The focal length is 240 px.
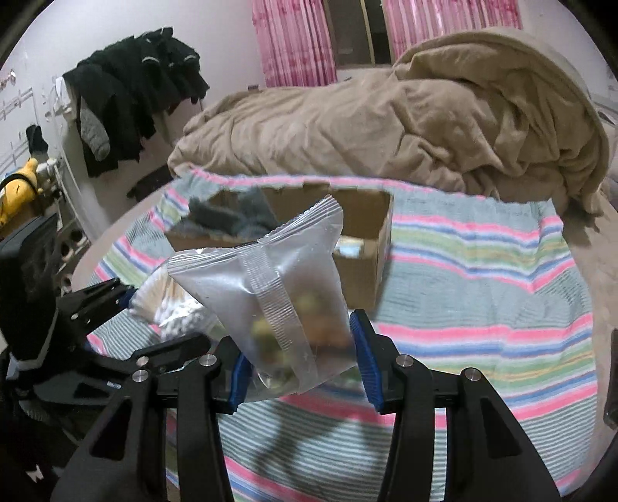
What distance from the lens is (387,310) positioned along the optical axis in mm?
212

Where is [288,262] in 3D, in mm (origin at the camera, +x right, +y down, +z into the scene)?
(-6, 3, 87)

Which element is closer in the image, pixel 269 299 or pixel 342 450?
pixel 269 299

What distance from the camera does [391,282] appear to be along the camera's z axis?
23.4cm

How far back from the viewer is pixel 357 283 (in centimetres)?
18.1

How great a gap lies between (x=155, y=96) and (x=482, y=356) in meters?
1.837

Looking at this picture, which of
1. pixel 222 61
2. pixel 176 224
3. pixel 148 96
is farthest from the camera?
pixel 222 61

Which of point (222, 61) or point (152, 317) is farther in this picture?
point (222, 61)

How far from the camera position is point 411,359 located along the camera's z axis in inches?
2.98

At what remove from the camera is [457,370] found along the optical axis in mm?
147

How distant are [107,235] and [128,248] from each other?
0.302 metres

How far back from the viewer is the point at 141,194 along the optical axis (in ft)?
4.616

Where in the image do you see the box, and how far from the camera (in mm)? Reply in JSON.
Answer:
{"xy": [359, 267], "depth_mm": 170}

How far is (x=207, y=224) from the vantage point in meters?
0.239

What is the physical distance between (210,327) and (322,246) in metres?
0.096

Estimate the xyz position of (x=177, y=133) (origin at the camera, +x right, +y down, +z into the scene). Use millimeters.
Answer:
(-978, -910, 1453)

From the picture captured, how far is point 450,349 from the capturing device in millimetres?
164

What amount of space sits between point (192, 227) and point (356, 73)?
2803 mm

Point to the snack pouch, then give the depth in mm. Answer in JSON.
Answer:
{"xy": [278, 301], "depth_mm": 85}
